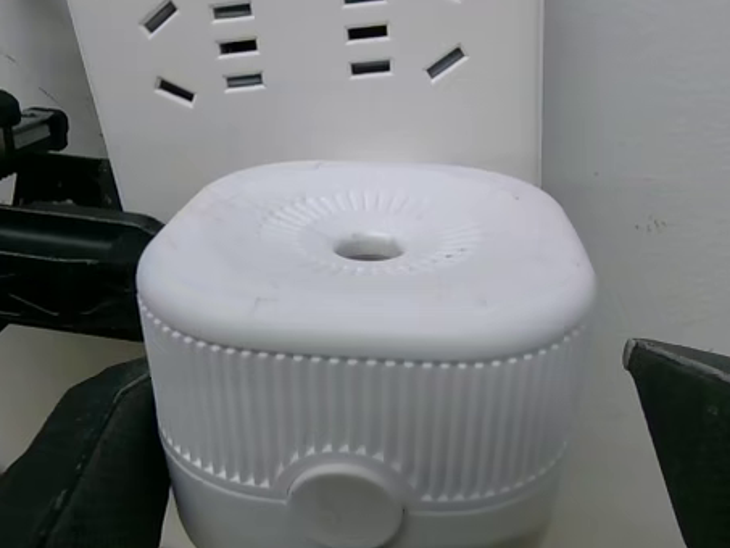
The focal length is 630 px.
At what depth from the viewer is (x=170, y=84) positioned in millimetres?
120

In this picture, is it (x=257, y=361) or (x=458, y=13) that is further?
(x=458, y=13)

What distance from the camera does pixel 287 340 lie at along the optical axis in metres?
0.067

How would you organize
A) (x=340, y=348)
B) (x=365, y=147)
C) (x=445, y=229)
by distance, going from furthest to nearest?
(x=365, y=147) > (x=445, y=229) > (x=340, y=348)

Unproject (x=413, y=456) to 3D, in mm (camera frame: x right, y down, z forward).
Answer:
(5, 20, 69)

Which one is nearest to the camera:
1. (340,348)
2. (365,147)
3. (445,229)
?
(340,348)

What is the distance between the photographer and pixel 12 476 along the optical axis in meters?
0.063

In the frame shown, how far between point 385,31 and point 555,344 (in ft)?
0.216

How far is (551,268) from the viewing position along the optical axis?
0.077m

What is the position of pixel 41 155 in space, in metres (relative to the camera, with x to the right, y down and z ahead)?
(-0.081, -0.030, 0.156)

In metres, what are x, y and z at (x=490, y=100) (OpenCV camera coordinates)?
(0.022, -0.030, 0.112)

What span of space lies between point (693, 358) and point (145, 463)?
74 millimetres

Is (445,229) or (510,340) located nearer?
(510,340)

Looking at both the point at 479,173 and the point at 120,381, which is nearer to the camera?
the point at 120,381

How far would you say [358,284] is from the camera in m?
0.073

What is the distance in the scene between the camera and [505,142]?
4.53 inches

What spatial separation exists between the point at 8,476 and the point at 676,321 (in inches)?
6.72

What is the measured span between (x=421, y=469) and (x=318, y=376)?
0.63 inches

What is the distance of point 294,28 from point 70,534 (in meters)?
0.086

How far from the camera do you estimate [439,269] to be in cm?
7.6

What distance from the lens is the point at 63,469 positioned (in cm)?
6.3

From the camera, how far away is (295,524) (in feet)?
0.231
